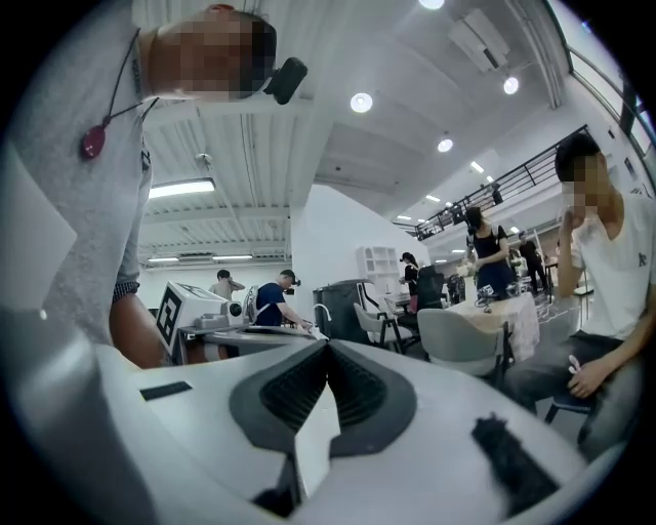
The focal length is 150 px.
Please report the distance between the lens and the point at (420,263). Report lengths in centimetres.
It's about 383.3 cm away.
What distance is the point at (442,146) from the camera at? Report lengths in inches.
Roughly 133.9 in from the viewpoint.
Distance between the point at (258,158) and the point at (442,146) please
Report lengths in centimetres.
About 521.9 cm apart.
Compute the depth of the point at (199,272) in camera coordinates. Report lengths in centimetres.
Close to 371.2 cm.
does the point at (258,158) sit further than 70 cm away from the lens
yep
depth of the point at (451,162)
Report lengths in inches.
It's 161.4 in away.
